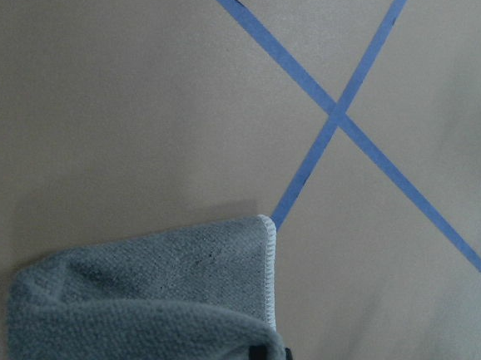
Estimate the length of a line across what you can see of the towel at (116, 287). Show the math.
Physical size ~ 13.0 cm
Edges: (11, 287), (274, 287)
Size in pixels = 274 - 11 = 263 px
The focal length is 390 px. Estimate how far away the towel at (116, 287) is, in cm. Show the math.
Depth = focal length * physical size / size in pixels = 390 * 13.0 / 263 = 19.3 cm
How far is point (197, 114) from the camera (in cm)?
20.5
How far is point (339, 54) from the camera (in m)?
0.25
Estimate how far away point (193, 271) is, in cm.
19.4
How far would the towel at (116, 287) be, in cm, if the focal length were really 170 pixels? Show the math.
Depth = focal length * physical size / size in pixels = 170 * 13.0 / 263 = 8.4 cm
